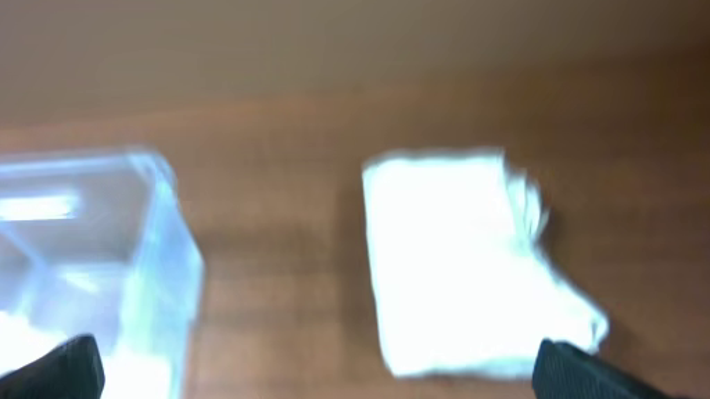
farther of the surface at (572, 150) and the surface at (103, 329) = the surface at (572, 150)
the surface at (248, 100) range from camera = 540 millimetres
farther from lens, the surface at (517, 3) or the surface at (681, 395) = the surface at (517, 3)
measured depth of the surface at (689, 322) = 391 millimetres
